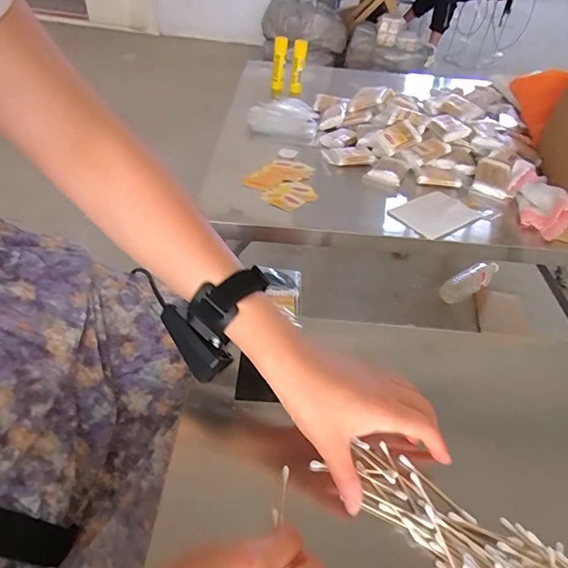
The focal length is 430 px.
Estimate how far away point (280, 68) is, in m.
0.99
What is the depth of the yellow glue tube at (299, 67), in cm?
100.1
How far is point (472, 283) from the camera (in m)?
1.20
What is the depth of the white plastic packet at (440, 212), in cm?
68.1
